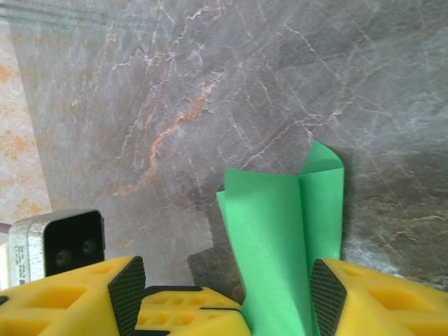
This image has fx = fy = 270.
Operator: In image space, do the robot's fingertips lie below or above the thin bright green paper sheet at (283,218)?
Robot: Below.
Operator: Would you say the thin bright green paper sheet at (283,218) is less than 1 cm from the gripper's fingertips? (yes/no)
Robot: No.
